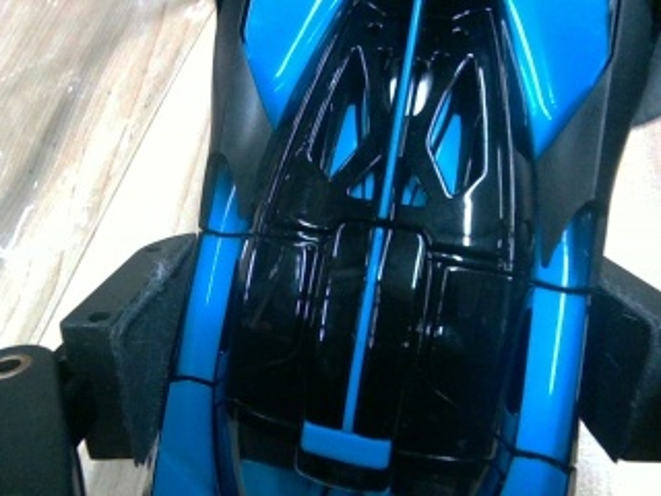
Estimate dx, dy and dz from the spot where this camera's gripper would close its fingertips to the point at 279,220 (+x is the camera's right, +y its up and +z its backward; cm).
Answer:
(-1.5, 1.0, 4.9)

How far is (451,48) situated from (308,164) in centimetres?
2.5

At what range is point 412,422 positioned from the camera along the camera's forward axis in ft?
0.20

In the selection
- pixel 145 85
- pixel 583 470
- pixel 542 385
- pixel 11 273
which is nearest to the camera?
pixel 542 385

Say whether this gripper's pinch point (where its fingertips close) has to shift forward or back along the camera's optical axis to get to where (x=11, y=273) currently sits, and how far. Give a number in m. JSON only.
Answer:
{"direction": "forward", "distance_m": 0.023}

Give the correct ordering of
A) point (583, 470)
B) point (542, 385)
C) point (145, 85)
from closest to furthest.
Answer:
point (542, 385) → point (583, 470) → point (145, 85)

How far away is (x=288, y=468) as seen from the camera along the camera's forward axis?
6.4 cm

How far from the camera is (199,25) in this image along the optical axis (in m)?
0.18

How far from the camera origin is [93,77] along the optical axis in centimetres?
17.0

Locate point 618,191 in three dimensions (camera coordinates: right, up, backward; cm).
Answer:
(8.1, 1.6, -12.7)

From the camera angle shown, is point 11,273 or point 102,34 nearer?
point 11,273

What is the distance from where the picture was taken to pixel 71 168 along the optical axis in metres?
0.15

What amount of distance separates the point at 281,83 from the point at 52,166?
0.13 meters

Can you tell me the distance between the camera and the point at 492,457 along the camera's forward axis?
0.200 ft

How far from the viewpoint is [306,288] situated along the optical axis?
0.204ft

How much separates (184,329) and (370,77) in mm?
46

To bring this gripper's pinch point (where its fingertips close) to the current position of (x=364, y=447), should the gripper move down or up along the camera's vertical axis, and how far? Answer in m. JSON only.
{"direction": "down", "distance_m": 0.020}

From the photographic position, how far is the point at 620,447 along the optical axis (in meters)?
0.06

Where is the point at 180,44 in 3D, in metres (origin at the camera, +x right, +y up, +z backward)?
(-0.059, 0.080, -0.172)

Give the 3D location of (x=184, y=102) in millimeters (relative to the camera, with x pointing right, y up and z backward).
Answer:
(-52, 52, -159)

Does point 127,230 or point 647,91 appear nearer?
point 647,91

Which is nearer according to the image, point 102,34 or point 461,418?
point 461,418

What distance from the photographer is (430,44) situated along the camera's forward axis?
0.204 ft

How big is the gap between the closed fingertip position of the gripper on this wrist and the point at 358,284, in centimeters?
5.3

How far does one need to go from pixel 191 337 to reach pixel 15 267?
0.344 feet

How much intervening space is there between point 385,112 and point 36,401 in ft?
0.18
